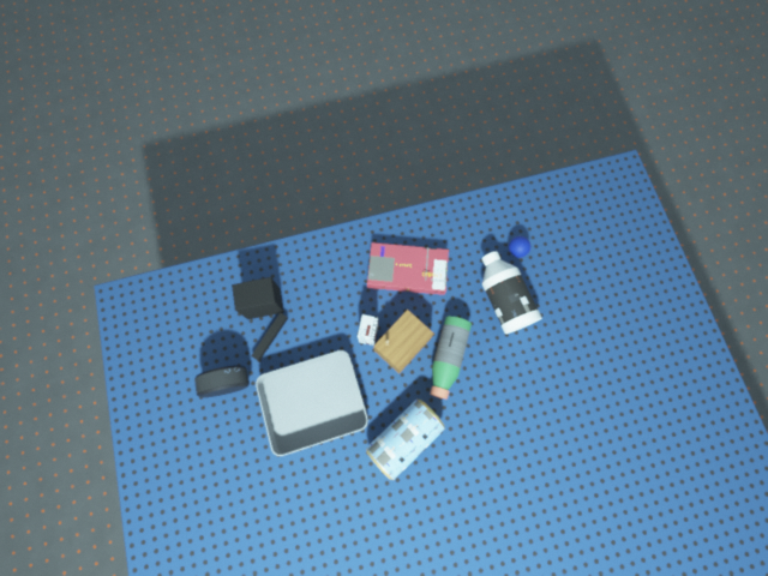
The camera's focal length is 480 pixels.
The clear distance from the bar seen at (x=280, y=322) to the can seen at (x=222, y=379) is 23 millimetres.
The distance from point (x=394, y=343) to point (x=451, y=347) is 100 millimetres.
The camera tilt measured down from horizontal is 75°.
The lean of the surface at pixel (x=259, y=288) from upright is 90°.
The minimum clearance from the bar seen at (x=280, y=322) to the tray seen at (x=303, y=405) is 31 millimetres.
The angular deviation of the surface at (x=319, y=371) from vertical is 90°.
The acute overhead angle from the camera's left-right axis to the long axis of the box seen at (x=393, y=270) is 5°.
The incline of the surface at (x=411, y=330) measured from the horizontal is 0°.
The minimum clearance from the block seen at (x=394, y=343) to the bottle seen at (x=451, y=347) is 14 millimetres.
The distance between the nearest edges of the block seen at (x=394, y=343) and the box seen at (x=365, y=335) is 7 millimetres.
